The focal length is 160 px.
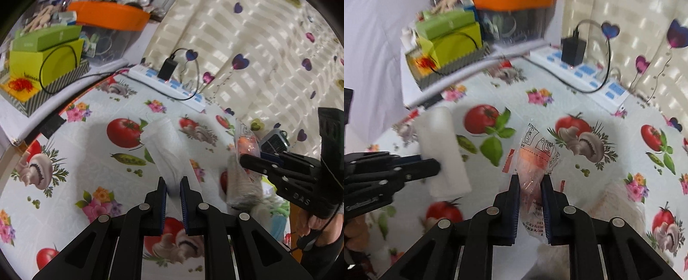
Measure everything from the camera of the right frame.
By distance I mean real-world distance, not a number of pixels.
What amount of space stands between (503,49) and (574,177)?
419 mm

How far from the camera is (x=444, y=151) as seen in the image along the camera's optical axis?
0.528 feet

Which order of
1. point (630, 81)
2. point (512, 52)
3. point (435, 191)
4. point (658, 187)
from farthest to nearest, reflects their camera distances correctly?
point (512, 52)
point (630, 81)
point (658, 187)
point (435, 191)

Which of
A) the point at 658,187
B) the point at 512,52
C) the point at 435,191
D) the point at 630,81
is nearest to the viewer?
the point at 435,191

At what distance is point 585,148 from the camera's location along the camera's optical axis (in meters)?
0.24

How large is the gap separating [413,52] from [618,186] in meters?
0.78

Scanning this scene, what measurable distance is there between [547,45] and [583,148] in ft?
1.35

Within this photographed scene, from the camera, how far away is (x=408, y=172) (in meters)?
0.13

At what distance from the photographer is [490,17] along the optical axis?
15.22 inches

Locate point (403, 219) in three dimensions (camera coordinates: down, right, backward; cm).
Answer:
(12.7, -18.7, -18.5)

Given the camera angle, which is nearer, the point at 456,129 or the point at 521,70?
the point at 456,129

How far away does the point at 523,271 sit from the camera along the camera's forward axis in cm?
14.9

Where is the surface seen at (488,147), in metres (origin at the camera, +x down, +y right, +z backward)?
(0.012, -0.044, -0.249)

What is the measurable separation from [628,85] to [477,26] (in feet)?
1.47

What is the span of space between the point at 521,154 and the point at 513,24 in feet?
1.49

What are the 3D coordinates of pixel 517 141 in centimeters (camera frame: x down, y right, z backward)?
(0.2, 0.2, -25.2)

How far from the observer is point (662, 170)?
0.668ft

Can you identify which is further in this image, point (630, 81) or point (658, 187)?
point (630, 81)

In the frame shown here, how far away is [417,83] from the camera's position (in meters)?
0.35

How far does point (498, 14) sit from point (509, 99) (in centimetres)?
30.4

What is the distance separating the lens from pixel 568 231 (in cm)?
6.2

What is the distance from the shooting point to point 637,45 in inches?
9.28
